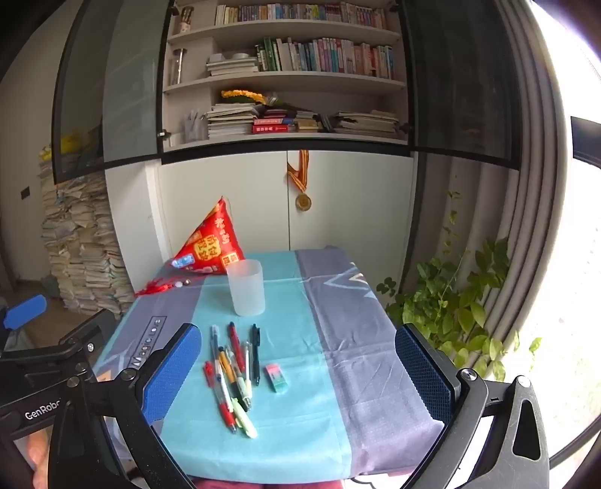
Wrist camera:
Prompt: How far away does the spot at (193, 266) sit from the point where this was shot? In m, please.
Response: roughly 0.543 meters

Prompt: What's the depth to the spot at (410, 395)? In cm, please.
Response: roughly 26.9 centimeters

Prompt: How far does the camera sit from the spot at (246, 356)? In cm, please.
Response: roughly 34.8 centimeters

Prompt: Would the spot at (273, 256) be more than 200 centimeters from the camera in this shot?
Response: no

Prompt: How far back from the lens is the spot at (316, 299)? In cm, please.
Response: roughly 50.2 centimeters

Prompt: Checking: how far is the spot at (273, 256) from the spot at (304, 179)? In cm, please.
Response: roughly 32.9 centimeters

